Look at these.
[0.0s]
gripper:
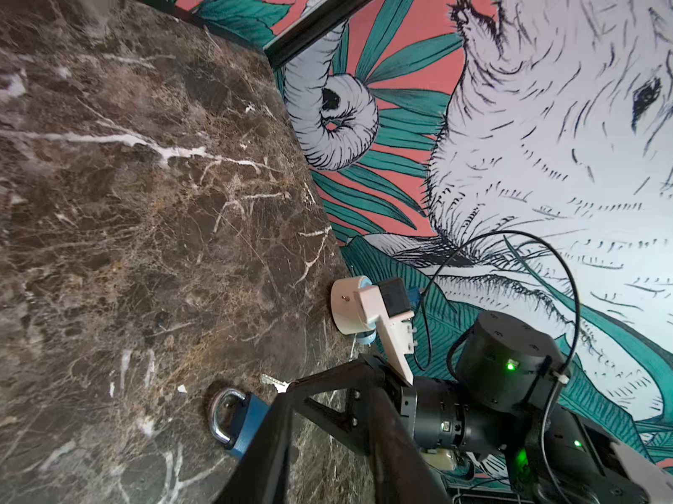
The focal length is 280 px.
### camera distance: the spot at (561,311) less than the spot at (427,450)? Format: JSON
{"result": false}

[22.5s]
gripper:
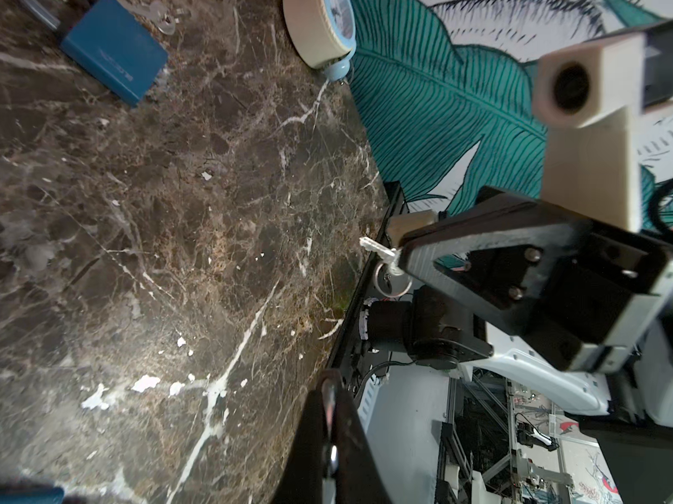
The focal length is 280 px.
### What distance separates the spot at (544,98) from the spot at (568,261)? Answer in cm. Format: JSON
{"result_cm": 7.8}

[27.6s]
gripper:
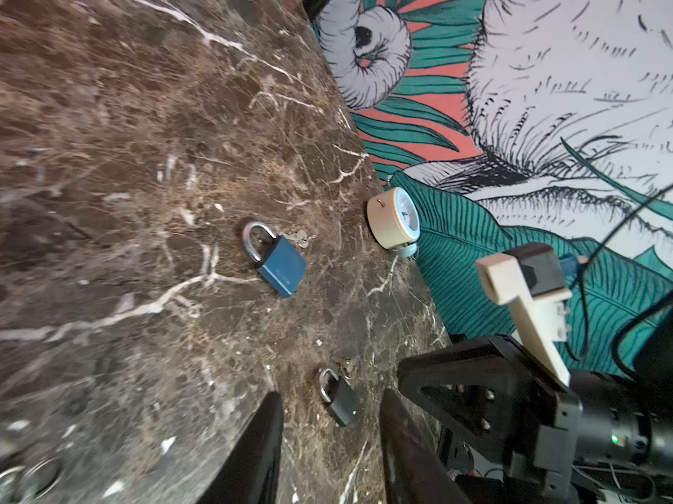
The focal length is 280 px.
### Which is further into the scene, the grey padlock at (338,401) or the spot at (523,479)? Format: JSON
{"result": "grey padlock at (338,401)"}

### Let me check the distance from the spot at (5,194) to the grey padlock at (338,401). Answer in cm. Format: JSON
{"result_cm": 27.5}

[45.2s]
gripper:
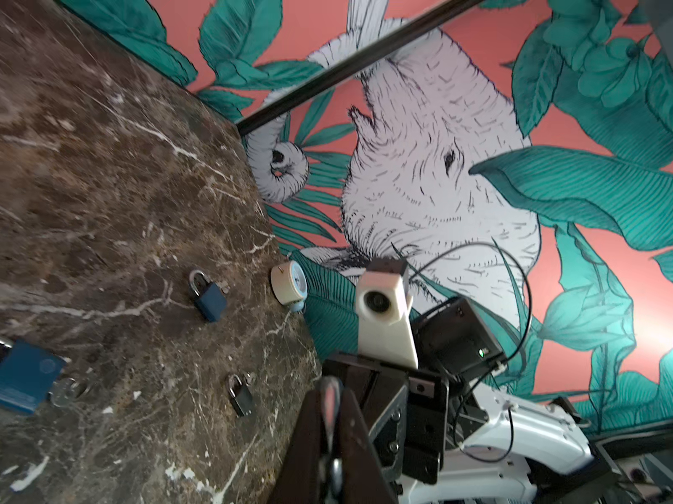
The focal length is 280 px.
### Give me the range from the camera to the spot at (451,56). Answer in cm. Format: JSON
{"result_cm": 70.1}

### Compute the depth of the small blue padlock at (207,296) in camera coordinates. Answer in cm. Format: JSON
{"result_cm": 39.3}

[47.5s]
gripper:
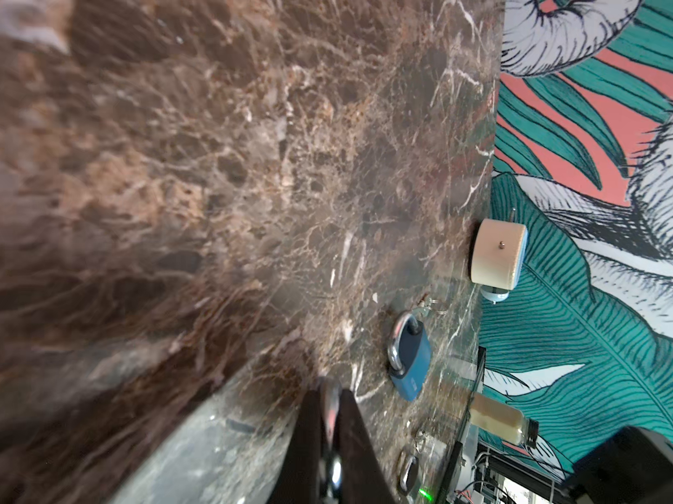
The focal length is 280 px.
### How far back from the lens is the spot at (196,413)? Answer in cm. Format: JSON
{"result_cm": 8.8}

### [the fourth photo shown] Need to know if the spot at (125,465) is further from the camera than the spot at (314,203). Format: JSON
{"result": false}

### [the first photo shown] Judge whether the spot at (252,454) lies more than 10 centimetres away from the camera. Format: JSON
{"result": false}

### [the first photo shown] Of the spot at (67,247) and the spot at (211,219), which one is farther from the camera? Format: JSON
{"result": "spot at (211,219)"}

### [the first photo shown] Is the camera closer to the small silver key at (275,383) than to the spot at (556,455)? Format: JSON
{"result": false}

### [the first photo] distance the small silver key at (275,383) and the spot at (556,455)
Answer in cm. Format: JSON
{"result_cm": 25.5}

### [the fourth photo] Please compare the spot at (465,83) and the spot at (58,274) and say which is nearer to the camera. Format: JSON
{"result": "spot at (58,274)"}

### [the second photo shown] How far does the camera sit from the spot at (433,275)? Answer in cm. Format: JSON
{"result_cm": 14.7}

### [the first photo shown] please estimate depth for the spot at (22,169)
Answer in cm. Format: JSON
{"result_cm": 16.6}

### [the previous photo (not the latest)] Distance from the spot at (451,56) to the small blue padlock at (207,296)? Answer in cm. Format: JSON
{"result_cm": 75.9}

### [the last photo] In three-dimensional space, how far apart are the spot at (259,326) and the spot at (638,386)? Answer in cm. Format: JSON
{"result_cm": 68.9}

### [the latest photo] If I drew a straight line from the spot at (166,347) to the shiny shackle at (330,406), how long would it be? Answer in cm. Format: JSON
{"result_cm": 4.9}

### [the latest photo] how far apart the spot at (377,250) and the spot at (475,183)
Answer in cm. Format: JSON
{"result_cm": 24.5}

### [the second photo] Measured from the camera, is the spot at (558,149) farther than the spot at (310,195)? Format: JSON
{"result": false}

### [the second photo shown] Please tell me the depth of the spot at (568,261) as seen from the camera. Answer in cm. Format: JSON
{"result_cm": 14.9}

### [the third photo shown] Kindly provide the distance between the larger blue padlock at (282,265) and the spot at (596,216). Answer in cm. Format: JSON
{"result_cm": 50.9}

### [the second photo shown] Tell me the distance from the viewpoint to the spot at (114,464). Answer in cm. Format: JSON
{"result_cm": 15.5}

